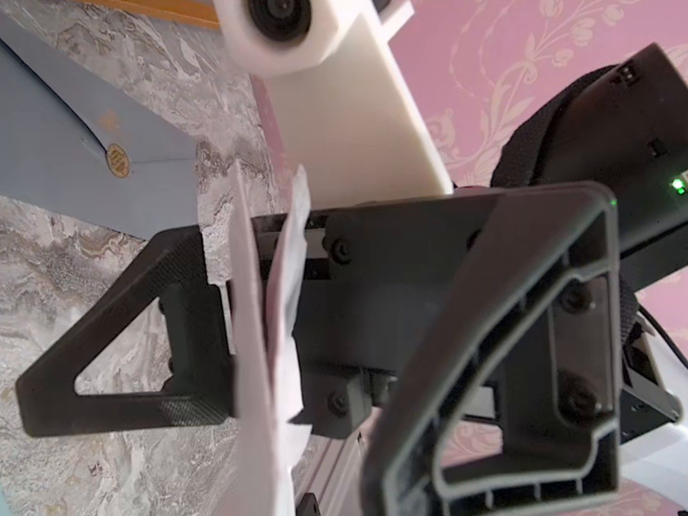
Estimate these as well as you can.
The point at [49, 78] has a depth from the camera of 0.340 metres.
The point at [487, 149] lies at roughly 0.694 metres from the camera.
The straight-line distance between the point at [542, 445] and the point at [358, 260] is 0.065 metres.
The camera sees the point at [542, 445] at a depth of 0.123 metres.
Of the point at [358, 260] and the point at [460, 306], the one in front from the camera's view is the point at [460, 306].
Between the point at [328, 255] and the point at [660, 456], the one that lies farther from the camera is the point at [660, 456].
